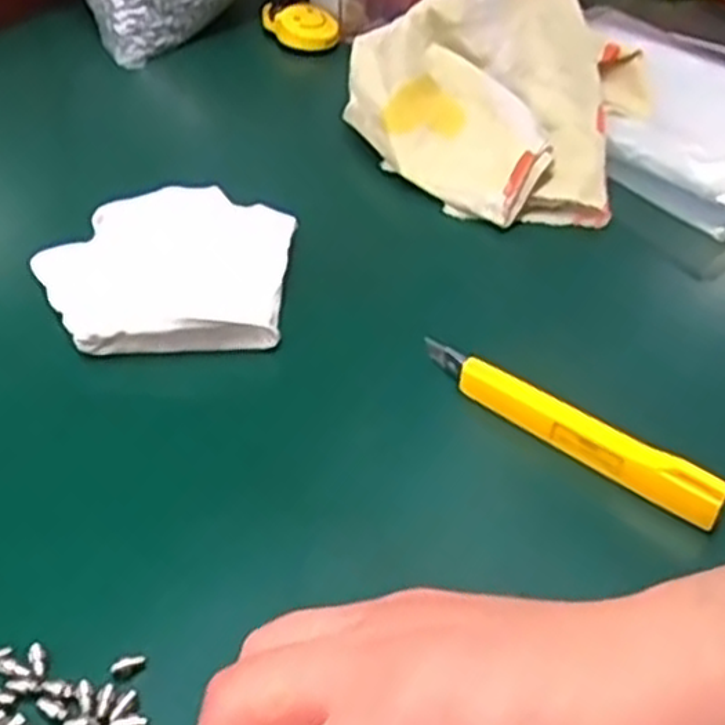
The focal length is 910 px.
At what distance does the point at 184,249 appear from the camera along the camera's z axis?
0.419m

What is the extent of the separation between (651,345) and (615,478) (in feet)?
0.406

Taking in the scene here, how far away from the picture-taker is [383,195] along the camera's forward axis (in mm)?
513

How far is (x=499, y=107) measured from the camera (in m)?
0.507

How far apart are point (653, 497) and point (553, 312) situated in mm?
156

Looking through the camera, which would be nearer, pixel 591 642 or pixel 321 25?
pixel 591 642

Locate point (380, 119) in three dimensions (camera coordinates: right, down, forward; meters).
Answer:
(0.010, -0.135, 0.507)

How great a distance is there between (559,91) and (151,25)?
0.916 feet

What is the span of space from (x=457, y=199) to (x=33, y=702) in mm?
319

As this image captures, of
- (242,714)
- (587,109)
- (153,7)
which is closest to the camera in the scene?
(242,714)

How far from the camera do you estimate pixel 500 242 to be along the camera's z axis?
1.567 feet

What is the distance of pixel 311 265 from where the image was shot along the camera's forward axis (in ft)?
1.379

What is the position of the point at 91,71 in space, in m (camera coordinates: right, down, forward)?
(-0.206, -0.222, 0.700)

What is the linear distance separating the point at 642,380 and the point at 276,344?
18.8 centimetres

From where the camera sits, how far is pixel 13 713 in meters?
0.268

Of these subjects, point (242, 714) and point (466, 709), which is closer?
point (466, 709)

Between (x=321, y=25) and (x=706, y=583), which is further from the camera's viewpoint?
(x=321, y=25)

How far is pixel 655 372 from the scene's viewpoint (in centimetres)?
44.9

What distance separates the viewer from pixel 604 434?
0.350 metres

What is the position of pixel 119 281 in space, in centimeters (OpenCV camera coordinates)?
(-10.7, -3.6, 40.6)

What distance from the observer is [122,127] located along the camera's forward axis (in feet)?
2.187

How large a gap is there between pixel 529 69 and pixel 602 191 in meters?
0.090

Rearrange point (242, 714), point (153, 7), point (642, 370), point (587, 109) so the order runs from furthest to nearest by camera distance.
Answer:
point (153, 7)
point (587, 109)
point (642, 370)
point (242, 714)
